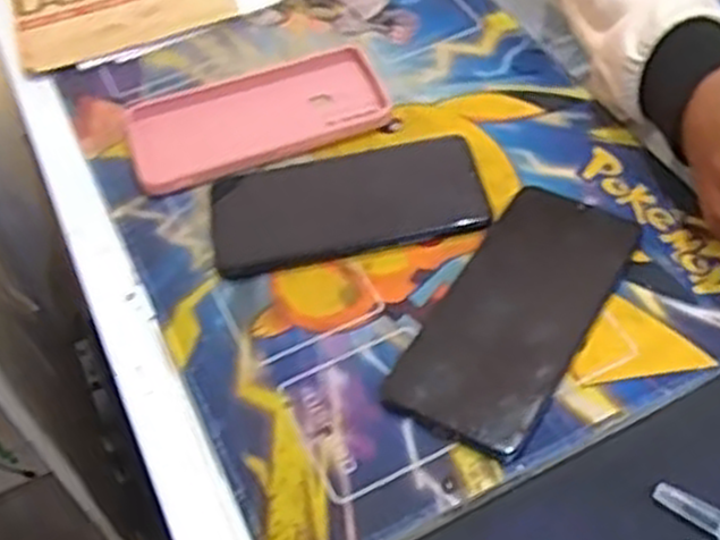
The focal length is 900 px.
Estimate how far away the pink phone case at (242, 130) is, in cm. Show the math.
Edge pixels: (130, 159), (382, 84)
True size parallel to the image plane ~ 16.8 cm
Apparent size = sqrt((382 - 130)**2 + (159 - 84)**2) = 263 px
Distance from the camera = focal length * true size / apparent size = 900 * 16.8 / 263 = 57.5 cm
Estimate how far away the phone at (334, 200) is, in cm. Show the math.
Edge pixels: (211, 234), (480, 178)
True size parallel to the image plane ~ 16.4 cm
Apparent size = sqrt((480 - 211)**2 + (234 - 178)**2) = 275 px
Distance from the camera = focal length * true size / apparent size = 900 * 16.4 / 275 = 53.7 cm
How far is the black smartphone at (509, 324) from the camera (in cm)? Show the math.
Edge pixels: (577, 201), (443, 435)
True size parallel to the image plane ~ 14.3 cm
Apparent size = sqrt((577 - 443)**2 + (435 - 201)**2) = 270 px
Distance from the camera = focal length * true size / apparent size = 900 * 14.3 / 270 = 47.7 cm
